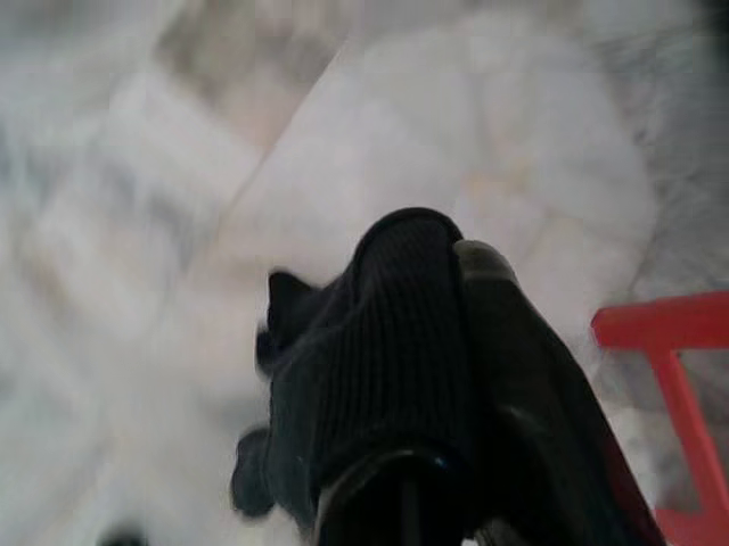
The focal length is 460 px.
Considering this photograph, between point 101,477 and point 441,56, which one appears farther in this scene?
point 441,56

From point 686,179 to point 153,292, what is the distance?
35.85 inches

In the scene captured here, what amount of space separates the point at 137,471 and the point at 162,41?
72.2 centimetres

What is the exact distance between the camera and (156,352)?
67.0 cm

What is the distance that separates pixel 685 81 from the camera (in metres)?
0.847

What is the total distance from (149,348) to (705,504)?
0.743m

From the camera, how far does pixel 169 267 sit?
2.305 ft

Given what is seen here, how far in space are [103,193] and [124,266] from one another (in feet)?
0.436

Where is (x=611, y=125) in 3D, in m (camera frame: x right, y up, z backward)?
(0.441, 0.254, -0.824)

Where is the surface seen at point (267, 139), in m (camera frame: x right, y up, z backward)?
(-0.162, 0.212, -0.764)

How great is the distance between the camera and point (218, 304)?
68.9 centimetres

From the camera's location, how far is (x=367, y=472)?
6.7cm

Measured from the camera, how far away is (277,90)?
2.597ft

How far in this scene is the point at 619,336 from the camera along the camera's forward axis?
633 mm

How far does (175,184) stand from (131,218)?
8.7cm

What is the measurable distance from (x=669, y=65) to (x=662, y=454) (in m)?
0.686

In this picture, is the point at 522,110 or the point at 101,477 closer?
the point at 101,477

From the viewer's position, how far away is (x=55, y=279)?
0.698 metres

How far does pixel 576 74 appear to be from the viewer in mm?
843

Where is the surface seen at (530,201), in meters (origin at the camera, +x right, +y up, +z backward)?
(0.274, 0.108, -0.764)

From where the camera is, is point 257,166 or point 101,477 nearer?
point 101,477
